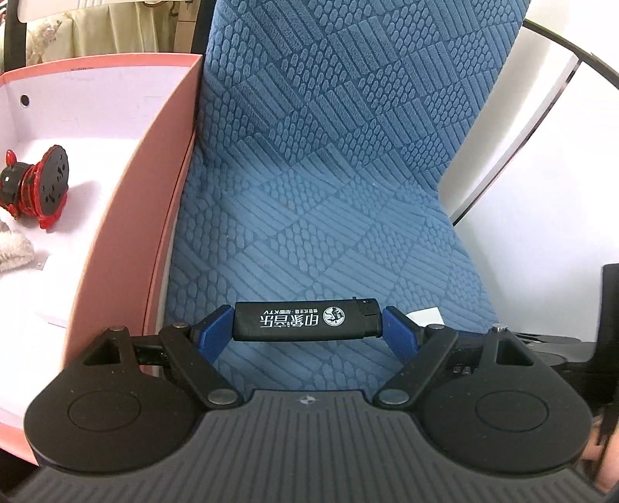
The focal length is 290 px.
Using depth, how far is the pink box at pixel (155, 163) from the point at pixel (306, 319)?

0.127m

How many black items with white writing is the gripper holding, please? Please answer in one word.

One

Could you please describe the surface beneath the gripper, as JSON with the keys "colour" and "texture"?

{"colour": "blue", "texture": "quilted"}

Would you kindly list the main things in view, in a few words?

Black item with white writing, pink-and-white container, red-and-black object, blue quilted fabric

